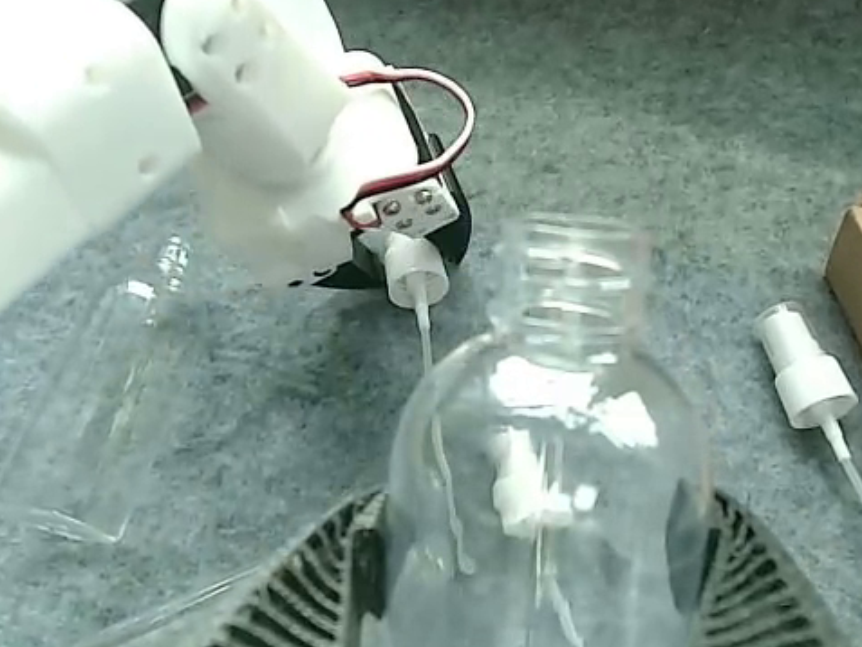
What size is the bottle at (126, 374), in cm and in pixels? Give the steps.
Actual size ≈ 11.9 cm
Edge pixels: (48, 532), (189, 250)
Apparent size = √((189 − 48)² + (532 − 250)²) = 315 px
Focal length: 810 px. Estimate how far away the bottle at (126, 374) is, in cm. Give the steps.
Distance from the camera = focal length × actual size ÷ apparent size = 810 × 11.9 ÷ 315 = 30.6 cm
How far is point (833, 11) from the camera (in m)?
0.37
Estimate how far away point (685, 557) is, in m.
0.13
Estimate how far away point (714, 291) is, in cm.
31.2
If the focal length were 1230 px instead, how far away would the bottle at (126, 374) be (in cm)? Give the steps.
Distance from the camera = focal length × actual size ÷ apparent size = 1230 × 11.9 ÷ 315 = 46.5 cm
